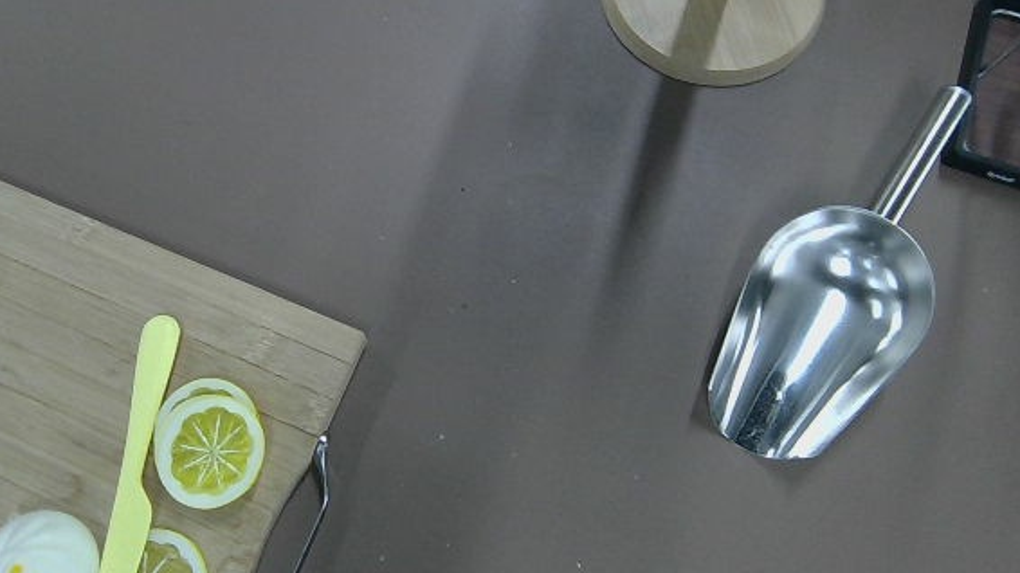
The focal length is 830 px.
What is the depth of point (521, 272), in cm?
51.2
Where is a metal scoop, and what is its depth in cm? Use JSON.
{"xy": [837, 301], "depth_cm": 47.1}
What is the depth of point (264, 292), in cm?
49.4
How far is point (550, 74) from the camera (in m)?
0.553
